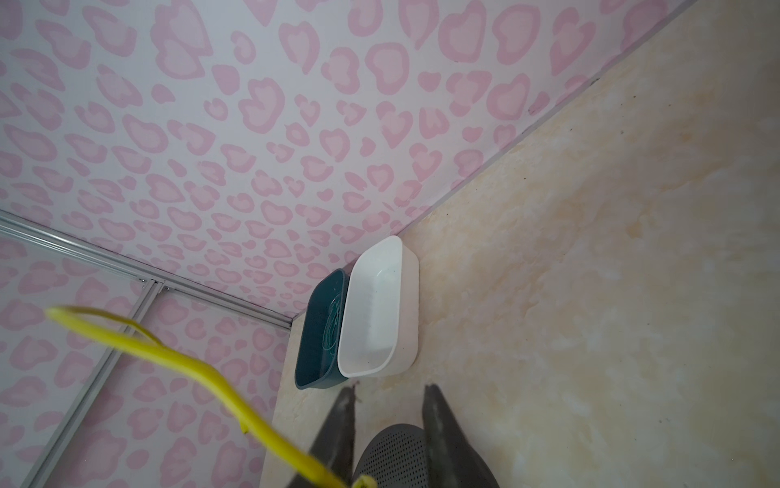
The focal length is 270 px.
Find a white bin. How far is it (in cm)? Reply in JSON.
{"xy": [378, 343], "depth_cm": 54.7}
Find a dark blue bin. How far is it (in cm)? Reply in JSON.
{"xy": [313, 364], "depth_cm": 64.1}
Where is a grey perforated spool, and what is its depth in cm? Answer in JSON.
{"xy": [394, 463], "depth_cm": 32.8}
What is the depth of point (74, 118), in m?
0.494
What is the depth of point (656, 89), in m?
0.350
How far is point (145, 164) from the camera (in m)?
0.557
